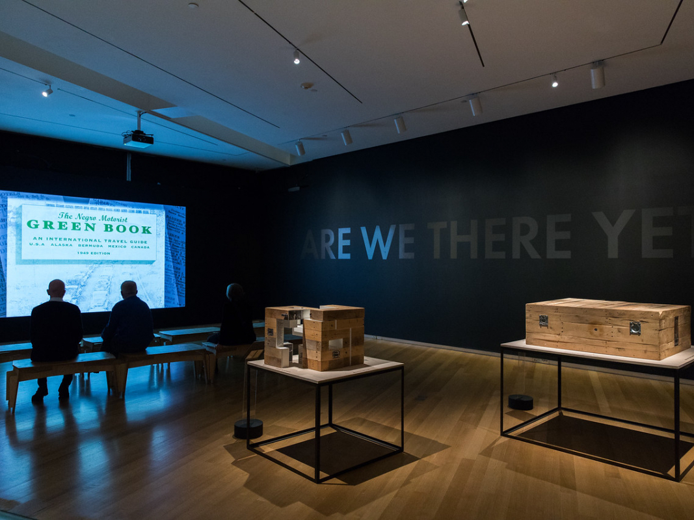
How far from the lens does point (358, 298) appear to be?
881 cm

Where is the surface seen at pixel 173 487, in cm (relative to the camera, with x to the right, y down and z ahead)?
(-109, 143, 283)

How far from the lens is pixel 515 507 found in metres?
2.59

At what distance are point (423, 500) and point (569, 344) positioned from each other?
169cm

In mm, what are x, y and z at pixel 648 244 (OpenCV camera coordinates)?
(3791, -200, 5592)

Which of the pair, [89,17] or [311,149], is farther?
[311,149]

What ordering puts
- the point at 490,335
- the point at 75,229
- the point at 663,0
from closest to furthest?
the point at 663,0, the point at 490,335, the point at 75,229

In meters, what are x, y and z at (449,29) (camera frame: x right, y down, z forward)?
(0.97, -2.20, 4.26)

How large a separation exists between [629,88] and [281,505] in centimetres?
612

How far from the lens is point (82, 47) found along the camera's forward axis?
459cm

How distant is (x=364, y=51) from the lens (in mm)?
4698

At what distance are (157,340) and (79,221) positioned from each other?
3.41 m

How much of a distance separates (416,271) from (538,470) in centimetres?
497

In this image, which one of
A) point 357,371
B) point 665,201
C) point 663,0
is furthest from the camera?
point 665,201

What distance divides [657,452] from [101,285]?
883 cm

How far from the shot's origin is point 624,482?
2.89 m

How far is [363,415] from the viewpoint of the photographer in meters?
4.27

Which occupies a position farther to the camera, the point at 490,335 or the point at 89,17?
the point at 490,335

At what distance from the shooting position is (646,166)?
5624mm

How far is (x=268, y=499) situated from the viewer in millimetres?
2690

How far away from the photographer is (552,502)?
104 inches

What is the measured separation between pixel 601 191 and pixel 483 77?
7.45 feet

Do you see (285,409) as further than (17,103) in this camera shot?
No
